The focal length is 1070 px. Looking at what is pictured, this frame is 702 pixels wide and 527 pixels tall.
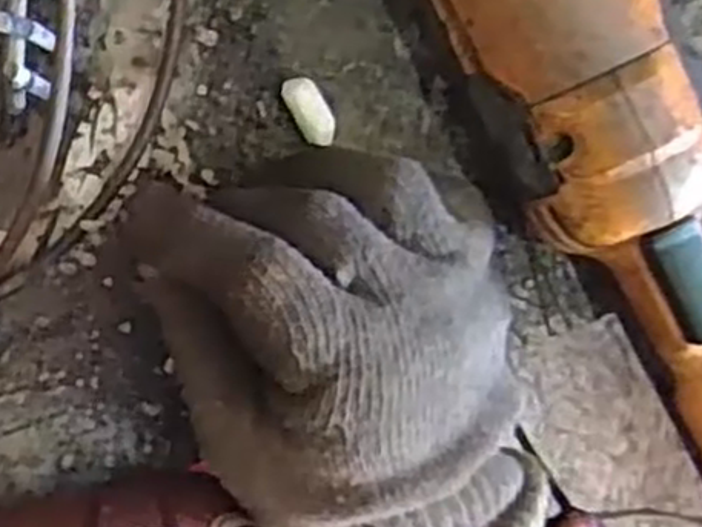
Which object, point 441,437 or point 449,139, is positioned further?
point 449,139

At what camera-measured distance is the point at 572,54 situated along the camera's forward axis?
0.996 ft

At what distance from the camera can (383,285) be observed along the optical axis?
29.6 centimetres

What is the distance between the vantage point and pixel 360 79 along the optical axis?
0.365 meters

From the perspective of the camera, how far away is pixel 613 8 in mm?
303

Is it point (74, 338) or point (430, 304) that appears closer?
point (430, 304)

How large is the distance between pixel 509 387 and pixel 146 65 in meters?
0.157

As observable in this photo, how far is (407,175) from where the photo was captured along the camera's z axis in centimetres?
31.1

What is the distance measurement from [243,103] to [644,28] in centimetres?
12.9

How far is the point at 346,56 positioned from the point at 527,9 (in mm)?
80

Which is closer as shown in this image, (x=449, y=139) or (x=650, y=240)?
(x=650, y=240)

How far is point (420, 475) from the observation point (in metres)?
0.302

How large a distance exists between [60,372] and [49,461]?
0.029m

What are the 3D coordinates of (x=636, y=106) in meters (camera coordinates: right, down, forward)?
(0.078, -0.044, 0.303)

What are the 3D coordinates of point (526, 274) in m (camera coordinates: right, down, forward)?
(0.058, 0.003, 0.375)

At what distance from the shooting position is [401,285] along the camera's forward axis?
0.974ft

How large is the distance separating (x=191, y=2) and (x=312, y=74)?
48 millimetres

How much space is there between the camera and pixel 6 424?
13.76 inches

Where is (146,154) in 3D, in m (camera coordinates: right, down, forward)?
(-0.069, -0.037, 0.357)

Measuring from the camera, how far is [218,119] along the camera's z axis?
0.358 metres

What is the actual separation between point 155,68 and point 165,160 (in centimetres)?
3.2
